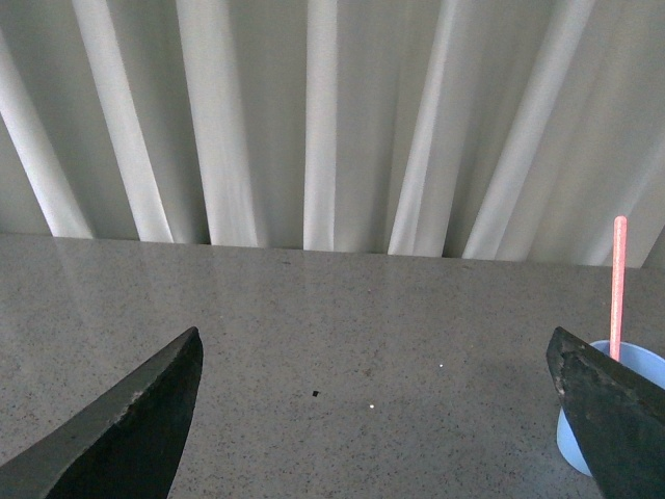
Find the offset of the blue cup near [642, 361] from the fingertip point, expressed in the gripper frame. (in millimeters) right 250 mm, then down 177 mm, then forward 174 mm
